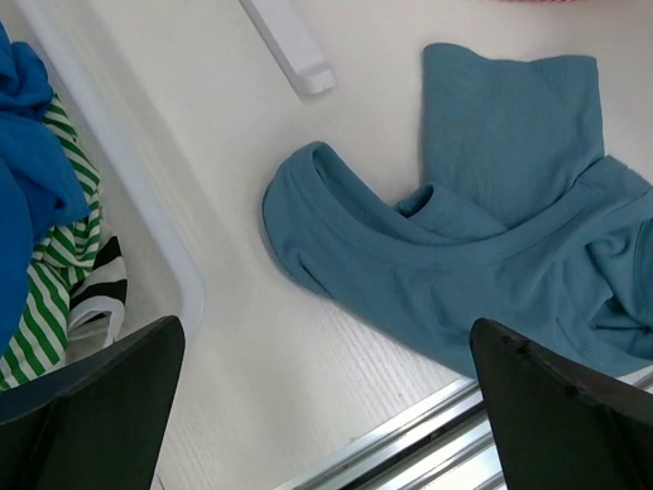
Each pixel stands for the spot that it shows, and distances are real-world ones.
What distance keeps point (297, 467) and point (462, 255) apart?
7.96 inches

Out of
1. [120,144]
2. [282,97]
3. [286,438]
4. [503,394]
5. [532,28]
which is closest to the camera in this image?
[503,394]

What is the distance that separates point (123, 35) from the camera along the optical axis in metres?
0.419

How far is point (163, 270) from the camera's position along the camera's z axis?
0.379 meters

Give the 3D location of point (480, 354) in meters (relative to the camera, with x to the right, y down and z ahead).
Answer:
(0.045, 0.032, 0.141)

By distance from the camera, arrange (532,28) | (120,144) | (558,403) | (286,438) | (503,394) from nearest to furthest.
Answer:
1. (558,403)
2. (503,394)
3. (120,144)
4. (286,438)
5. (532,28)

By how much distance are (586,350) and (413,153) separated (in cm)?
20.8

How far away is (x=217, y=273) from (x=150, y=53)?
0.195 m

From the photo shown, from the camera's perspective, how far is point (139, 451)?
0.113 metres

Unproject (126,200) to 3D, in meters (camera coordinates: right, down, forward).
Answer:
(-0.151, -0.034, 0.376)

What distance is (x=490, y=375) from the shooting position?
13.1 centimetres

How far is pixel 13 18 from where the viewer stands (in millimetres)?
407

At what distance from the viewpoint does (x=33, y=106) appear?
1.046 feet

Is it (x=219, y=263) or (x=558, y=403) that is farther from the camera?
(x=219, y=263)

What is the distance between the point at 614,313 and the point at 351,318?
8.42 inches

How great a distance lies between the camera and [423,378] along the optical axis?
1.250 ft

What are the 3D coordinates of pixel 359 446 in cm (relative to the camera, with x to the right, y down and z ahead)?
(2.5, 15.3, 36.6)

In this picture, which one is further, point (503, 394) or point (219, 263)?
point (219, 263)

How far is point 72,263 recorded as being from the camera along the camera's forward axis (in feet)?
1.013

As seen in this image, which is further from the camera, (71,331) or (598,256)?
(598,256)

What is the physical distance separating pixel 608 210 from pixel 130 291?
1.194 feet

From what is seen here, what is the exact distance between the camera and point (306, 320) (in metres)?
0.382

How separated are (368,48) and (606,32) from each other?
232mm
